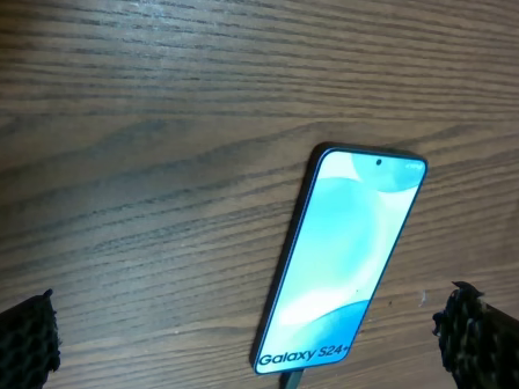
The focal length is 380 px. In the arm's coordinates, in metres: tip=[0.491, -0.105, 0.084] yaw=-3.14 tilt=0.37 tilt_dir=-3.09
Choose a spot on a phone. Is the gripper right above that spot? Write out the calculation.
Phone: at (362, 183)
Spot straight below the gripper: (165, 179)
Error right in the picture ≈ 0.103 m
Error up in the picture ≈ -0.014 m
Picture right, in the arm's axes = (cos(yaw), sin(yaw)) = (cos(-3.14), sin(-3.14)) = (-1.000, -0.002)
Picture up, in the arm's axes = (-sin(yaw), cos(yaw)) = (0.002, -1.000)
Move = error right × picture right + error up × picture up = 0.103 × (-1.000, -0.002) + (-0.014) × (0.002, -1.000) = (-0.103, 0.014) m
Goal = tip + move = (0.491, -0.105) + (-0.103, 0.014) = (0.388, -0.091) m
Distance to move = √((-0.103)² + 0.014²) = 0.104 m
Lined up (within 0.02 m)? 0.104 ≥ 0.02, so no
